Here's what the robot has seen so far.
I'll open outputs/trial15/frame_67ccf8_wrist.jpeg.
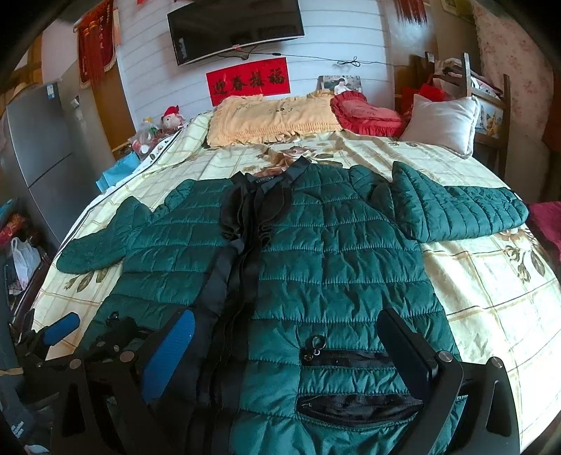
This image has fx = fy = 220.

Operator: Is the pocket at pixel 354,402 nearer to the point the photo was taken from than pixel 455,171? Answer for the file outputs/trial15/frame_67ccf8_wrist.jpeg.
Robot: yes
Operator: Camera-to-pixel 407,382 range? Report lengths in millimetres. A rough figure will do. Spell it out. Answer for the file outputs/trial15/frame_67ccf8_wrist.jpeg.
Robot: sixty-five millimetres
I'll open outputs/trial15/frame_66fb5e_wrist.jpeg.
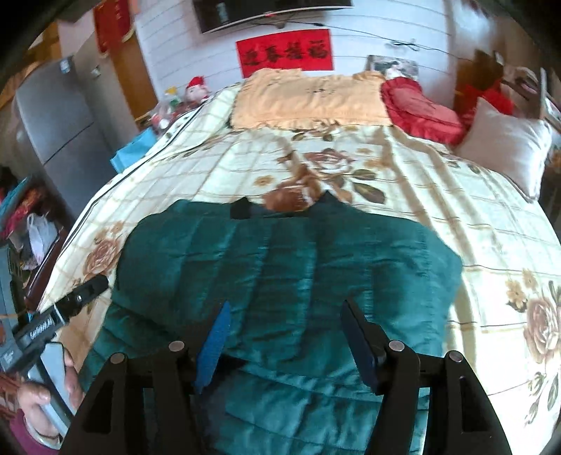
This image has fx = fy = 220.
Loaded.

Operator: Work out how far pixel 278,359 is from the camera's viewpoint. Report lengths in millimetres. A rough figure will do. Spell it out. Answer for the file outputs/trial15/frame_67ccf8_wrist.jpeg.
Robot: one hundred seventy millimetres
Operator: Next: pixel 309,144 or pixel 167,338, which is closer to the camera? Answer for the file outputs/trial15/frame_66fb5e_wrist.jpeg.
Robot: pixel 167,338
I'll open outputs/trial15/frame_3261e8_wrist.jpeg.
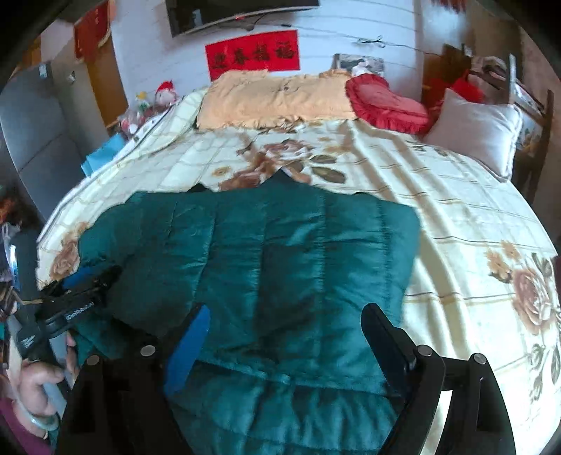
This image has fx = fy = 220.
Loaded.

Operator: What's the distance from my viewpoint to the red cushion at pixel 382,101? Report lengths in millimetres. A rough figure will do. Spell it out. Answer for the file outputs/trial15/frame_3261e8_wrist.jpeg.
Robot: six hundred thirty-four millimetres
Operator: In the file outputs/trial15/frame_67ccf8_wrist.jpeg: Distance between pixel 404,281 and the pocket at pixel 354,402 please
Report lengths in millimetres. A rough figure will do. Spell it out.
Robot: one hundred forty-one millimetres
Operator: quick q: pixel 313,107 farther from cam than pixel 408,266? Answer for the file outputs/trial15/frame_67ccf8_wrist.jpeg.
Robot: yes
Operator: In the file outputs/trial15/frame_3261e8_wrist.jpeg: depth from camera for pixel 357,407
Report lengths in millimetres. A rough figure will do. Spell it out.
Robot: one hundred twenty-two millimetres
